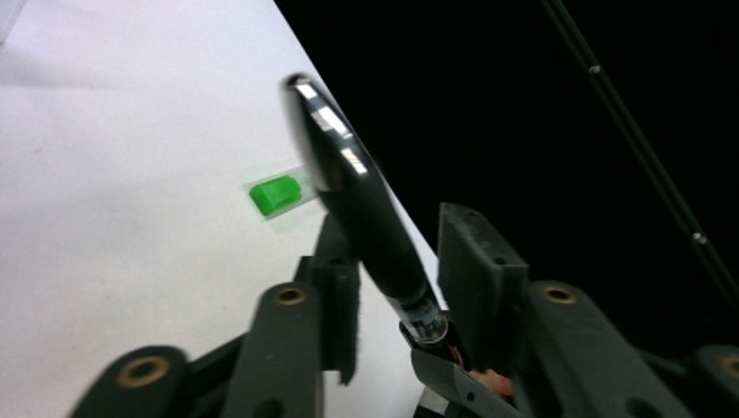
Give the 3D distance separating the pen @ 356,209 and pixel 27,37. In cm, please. Estimated: 23.8 centimetres.
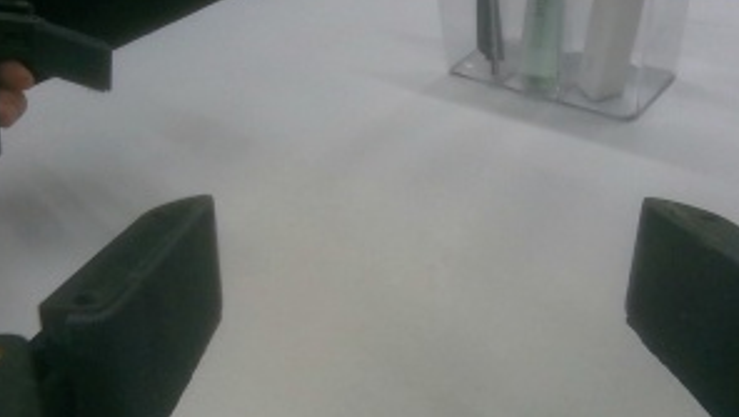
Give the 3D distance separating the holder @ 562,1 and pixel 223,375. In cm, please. Estimated: 23.5 centimetres.
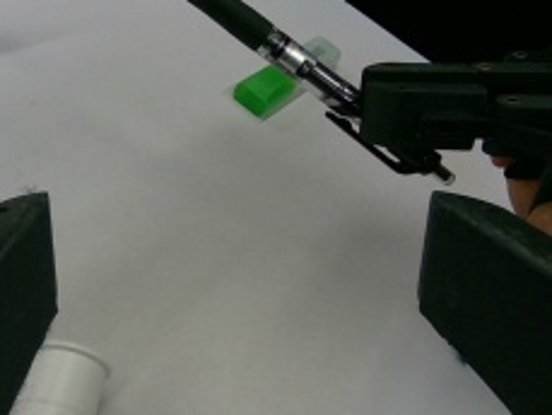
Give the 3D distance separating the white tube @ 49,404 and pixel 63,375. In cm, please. Estimated: 0.9 centimetres.
